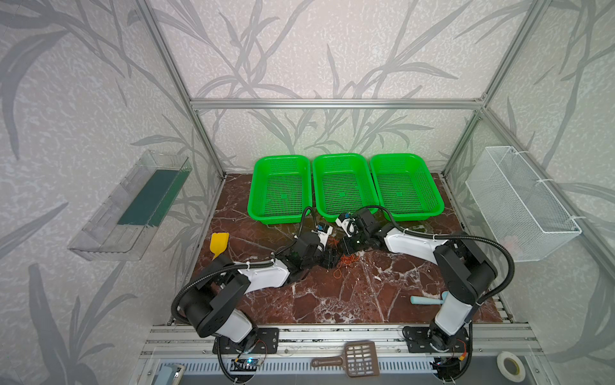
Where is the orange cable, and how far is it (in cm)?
(356, 265), 92.0 cm
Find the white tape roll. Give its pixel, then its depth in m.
(503, 355), 0.719 m
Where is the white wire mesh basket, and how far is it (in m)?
(534, 228), 0.621 m
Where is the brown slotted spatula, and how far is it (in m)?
(359, 359), 0.724 m
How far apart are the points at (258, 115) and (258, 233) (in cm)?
51.0
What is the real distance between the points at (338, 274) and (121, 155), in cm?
78.4
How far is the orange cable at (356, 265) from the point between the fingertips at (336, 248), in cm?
10.4
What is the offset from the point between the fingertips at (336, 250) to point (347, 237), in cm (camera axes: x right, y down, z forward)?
3.7, -5.7, -5.5
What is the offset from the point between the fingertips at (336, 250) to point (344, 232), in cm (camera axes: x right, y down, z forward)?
2.9, -7.2, -4.3
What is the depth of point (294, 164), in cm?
120.5
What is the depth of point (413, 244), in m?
0.59
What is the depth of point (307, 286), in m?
0.87
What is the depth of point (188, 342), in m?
0.76
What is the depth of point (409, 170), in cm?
120.7
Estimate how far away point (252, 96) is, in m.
0.96
